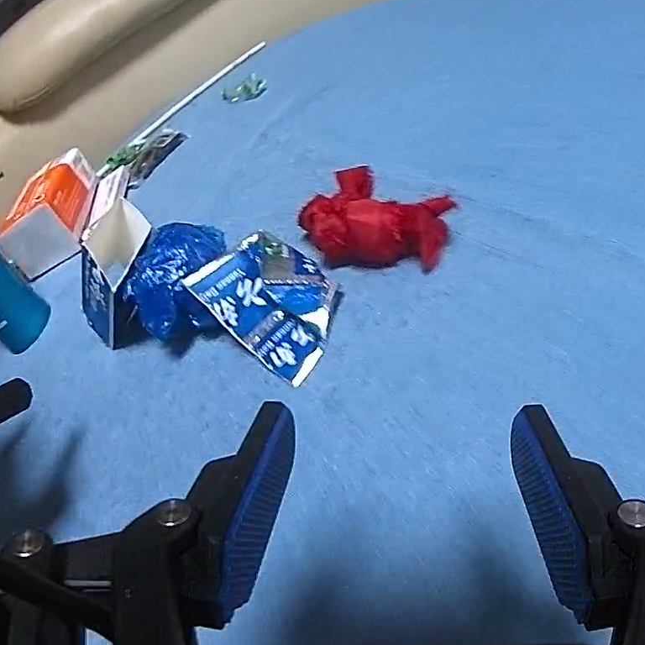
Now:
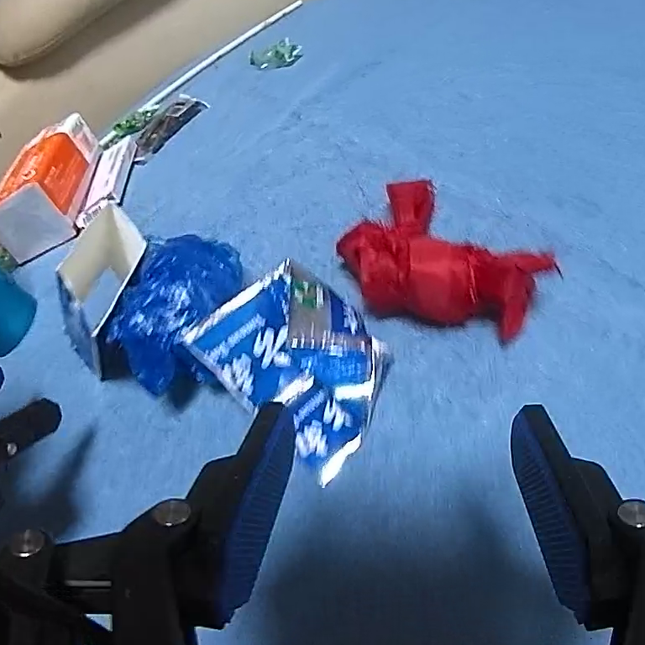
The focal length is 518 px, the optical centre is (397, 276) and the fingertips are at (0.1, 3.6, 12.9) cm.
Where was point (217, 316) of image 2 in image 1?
[208, 269]
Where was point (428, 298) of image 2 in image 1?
[364, 240]
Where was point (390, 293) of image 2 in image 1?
[337, 242]
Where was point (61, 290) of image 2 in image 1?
[85, 262]
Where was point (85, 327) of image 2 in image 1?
[104, 287]
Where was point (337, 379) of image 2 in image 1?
[300, 306]
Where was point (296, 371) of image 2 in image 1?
[270, 308]
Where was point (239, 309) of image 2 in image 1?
[224, 264]
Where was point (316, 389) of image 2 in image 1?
[285, 319]
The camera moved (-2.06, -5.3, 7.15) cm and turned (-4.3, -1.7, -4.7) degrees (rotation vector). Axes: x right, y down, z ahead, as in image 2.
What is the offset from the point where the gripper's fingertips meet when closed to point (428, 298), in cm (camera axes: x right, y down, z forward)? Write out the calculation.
Match in image 1: (364, 240)
Lens distortion: small
Corrected for the turn = (364, 240) rotated by (4.3, 1.7, 4.7) degrees = (384, 199)
Disparity in y = 199 − 298 = -99 px
Pixels from centre = 199 − 276 = -77 px
Depth = (focal length × move down − pixels from centre × move ahead) ÷ disparity = (518 × (-5.3) − (-77) × 7.15) ÷ (-99) = (-2745.4 − (-550.55)) ÷ (-99) = -2194.85 ÷ (-99) = 22.2 cm
Right of the camera = (x − centre x) × depth ÷ focal length = (428 − 397) × 22.2 ÷ 518 = 1.3 cm
Down from the camera = (y − centre y) × depth ÷ focal length = (298 − 276) × 22.2 ÷ 518 = 0.9 cm
From the fingertips = (right, down, depth) − fingertips = (1.3, 0.9, 22.2) − (0.1, 3.6, 12.9) = (1.2, -2.7, 9.3) cm
Would closing now pinch that exact spot? no
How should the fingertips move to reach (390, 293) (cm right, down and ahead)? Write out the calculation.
Match in image 1: (337, 242)
Lens distortion: small
Corrected for the turn = (337, 242) rotated by (4.3, 1.7, 4.7) degrees = (357, 199)
Disparity in y = 199 − 293 = -94 px
Pixels from centre = 199 − 276 = -77 px
Depth = (focal length × move down − pixels from centre × move ahead) ÷ disparity = (518 × (-5.3) − (-77) × 7.15) ÷ (-94) = (-2745.4 − (-550.55)) ÷ (-94) = -2194.85 ÷ (-94) = 23.3 cm
Right of the camera = (x − centre x) × depth ÷ focal length = (390 − 397) × 23.3 ÷ 518 = -0.3 cm
Down from the camera = (y − centre y) × depth ÷ focal length = (293 − 276) × 23.3 ÷ 518 = 0.8 cm
From the fingertips = (right, down, depth) − fingertips = (-0.3, 0.8, 23.3) − (0.1, 3.6, 12.9) = (-0.4, -2.8, 10.4) cm
Would closing now pinch that exact spot? no
